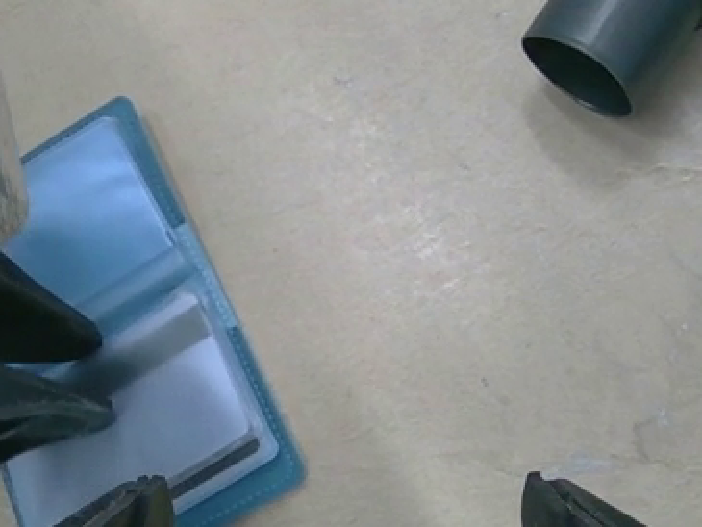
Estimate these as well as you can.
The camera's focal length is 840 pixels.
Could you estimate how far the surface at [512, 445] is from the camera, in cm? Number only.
25.1
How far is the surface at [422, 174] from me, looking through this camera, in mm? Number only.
283
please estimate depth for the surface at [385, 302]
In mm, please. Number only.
275
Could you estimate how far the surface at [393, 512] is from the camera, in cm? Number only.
25.6
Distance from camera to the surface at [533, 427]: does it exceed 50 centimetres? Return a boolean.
False
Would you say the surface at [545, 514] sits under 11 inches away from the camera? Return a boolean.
True
